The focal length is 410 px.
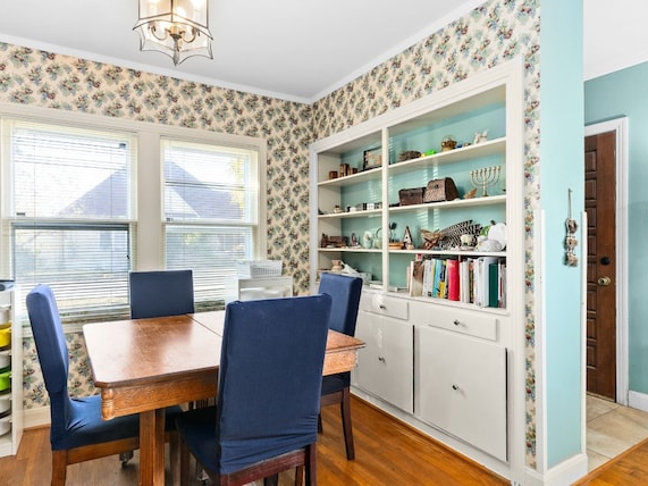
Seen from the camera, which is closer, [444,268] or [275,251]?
[444,268]

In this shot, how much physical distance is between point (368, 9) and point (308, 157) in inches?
69.4

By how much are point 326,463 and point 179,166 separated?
2.58 metres

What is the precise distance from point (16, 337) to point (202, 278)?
1.41 m

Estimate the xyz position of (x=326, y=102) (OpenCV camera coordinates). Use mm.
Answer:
(20, -1341, 3933)

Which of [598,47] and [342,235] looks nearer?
[598,47]

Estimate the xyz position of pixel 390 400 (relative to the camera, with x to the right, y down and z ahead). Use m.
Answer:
(0.49, 1.15, 3.01)

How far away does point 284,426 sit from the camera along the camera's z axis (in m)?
1.64

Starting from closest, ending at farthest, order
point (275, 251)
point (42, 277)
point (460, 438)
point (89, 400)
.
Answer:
1. point (89, 400)
2. point (460, 438)
3. point (42, 277)
4. point (275, 251)

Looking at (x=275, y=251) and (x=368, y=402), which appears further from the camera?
(x=275, y=251)

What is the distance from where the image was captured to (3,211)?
285cm

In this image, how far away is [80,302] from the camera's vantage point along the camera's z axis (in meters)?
3.11

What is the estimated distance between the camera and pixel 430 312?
106 inches

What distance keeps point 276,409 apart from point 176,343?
2.47 ft

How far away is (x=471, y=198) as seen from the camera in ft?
8.69

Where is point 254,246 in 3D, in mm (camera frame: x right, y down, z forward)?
(-655, 38, 3864)

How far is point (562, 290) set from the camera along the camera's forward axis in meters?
2.24

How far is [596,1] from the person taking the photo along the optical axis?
2.50 metres

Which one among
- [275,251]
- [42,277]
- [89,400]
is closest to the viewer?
[89,400]

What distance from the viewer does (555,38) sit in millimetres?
2224

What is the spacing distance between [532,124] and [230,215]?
254 cm

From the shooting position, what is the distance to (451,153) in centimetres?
266

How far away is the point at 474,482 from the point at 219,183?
2.95m
